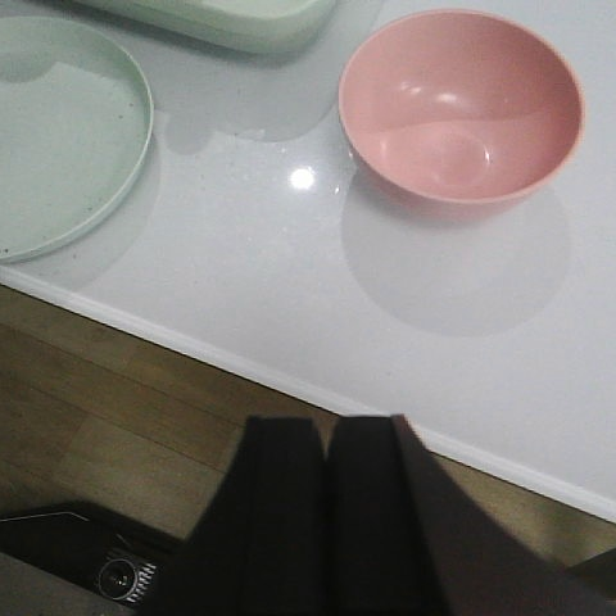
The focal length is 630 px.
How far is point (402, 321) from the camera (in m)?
0.360
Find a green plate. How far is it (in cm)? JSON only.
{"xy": [31, 108], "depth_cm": 41.5}
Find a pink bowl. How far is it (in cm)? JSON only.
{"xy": [462, 108], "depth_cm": 40.0}
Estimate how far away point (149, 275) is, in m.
0.372
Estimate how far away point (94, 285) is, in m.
0.369
